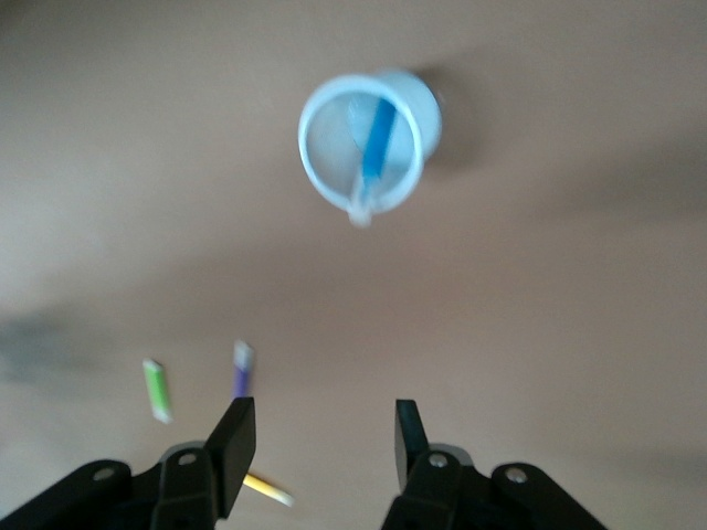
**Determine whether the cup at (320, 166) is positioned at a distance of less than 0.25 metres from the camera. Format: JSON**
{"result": false}

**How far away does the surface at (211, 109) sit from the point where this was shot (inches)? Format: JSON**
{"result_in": 16.9}

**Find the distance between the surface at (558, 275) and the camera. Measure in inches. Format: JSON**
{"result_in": 15.6}

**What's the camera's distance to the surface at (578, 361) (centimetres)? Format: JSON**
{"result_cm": 43.2}

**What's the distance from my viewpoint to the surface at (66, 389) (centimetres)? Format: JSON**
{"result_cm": 80.7}

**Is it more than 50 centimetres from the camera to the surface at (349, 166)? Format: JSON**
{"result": false}

